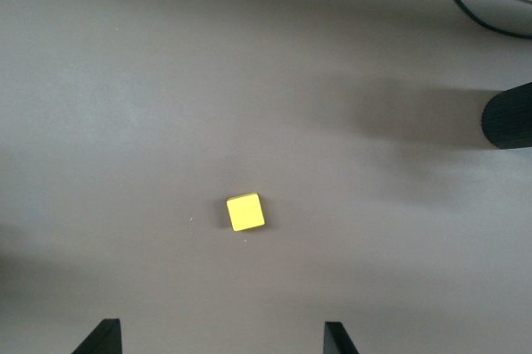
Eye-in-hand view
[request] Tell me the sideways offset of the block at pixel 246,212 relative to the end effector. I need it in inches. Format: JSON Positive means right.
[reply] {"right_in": 0.5}
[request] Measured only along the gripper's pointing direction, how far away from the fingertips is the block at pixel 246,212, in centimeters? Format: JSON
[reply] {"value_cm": 37.8}
